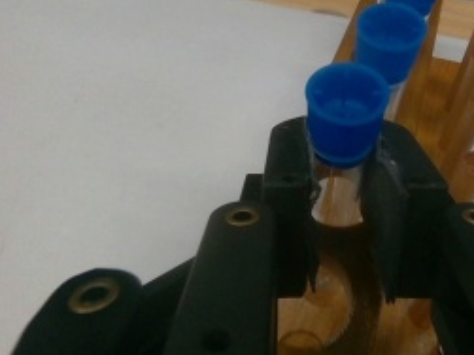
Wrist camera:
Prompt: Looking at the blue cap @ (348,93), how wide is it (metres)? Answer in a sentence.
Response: The blue cap @ (348,93) measures 0.012 metres across.

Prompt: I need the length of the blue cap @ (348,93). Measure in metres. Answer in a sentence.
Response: The real-world length of the blue cap @ (348,93) comes to approximately 0.019 metres.

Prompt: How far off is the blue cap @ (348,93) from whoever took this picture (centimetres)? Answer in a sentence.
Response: Measured from the camera, the blue cap @ (348,93) is 7.1 centimetres away.

